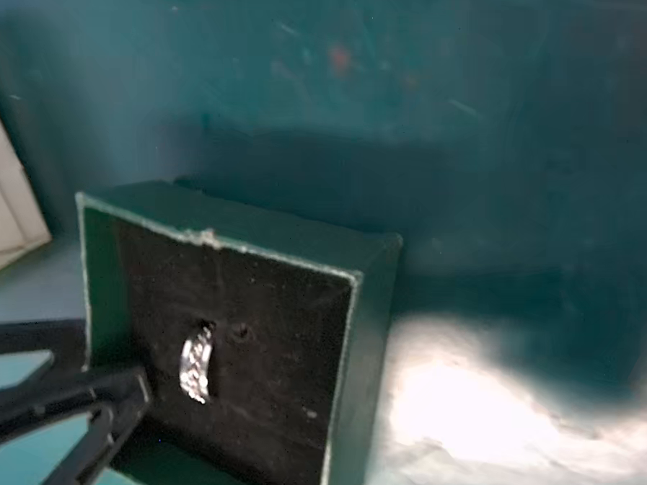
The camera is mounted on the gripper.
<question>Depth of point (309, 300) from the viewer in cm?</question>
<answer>12.5</answer>
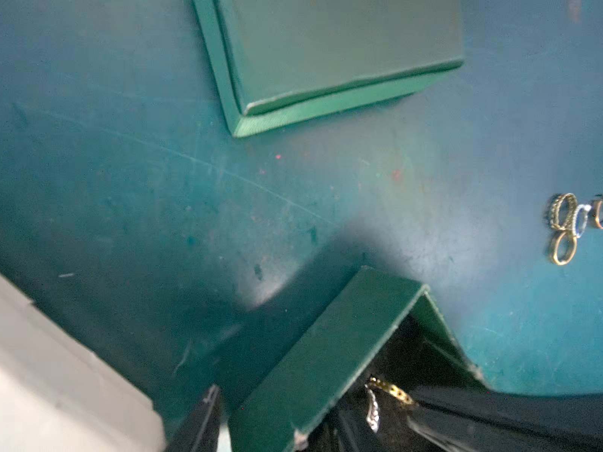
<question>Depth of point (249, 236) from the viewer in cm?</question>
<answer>9.0</answer>
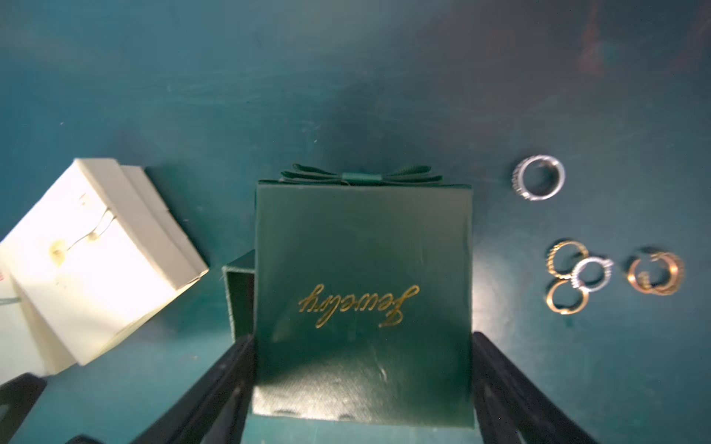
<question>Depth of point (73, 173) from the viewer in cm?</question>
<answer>14.0</answer>
